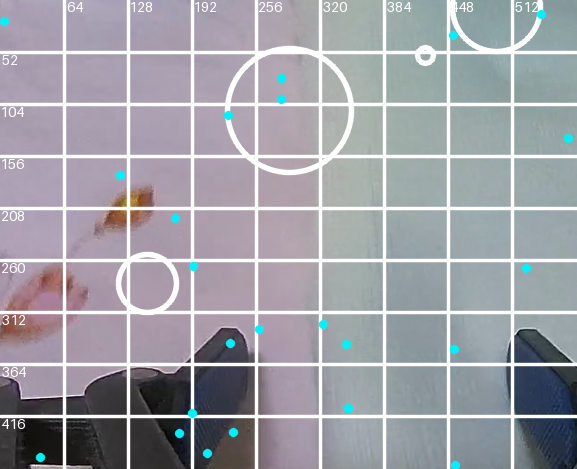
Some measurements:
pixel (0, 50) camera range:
261 millimeters
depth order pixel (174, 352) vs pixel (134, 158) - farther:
pixel (134, 158)
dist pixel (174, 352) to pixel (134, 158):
77 millimeters
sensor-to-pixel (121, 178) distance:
224 millimeters
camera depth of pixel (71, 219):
210 millimeters
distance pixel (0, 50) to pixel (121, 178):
96 millimeters
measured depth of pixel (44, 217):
209 millimeters
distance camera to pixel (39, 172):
221 millimeters
